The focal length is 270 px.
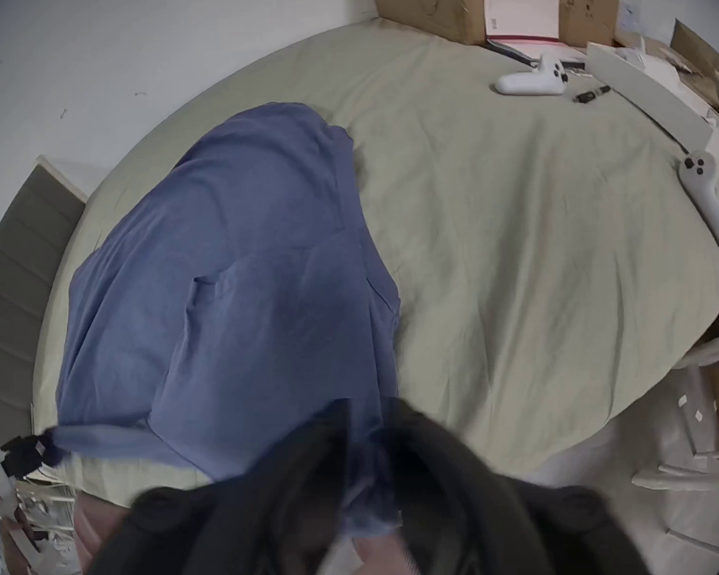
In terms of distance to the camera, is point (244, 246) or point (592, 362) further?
point (244, 246)

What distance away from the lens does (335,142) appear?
0.256m

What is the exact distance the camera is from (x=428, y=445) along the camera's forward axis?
0.225 feet

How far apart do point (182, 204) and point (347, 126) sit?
0.231 meters

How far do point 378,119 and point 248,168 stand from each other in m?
0.164

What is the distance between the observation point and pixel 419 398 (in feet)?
0.491

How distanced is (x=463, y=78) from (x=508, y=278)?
12.86 inches

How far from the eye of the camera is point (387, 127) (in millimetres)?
269

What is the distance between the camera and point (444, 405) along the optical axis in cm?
14.4

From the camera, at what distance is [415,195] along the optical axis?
216mm

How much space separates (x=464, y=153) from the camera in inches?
8.82

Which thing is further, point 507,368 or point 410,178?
point 410,178

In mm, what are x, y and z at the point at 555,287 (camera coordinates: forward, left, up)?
(151, -132, 1)

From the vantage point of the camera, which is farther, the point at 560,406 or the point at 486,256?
the point at 486,256

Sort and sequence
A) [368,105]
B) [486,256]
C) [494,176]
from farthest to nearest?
[368,105] > [494,176] > [486,256]

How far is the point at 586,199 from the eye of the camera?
0.558 feet

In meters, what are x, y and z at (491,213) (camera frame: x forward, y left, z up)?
(0.189, -0.102, 0.058)

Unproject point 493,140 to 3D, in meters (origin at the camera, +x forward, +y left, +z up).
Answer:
(0.224, -0.133, 0.147)

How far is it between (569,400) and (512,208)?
0.477 feet

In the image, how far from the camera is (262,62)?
63.1 centimetres

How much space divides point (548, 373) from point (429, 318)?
0.085 m

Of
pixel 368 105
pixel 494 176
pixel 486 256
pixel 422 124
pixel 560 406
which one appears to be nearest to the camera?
pixel 560 406

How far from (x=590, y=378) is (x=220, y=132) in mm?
477
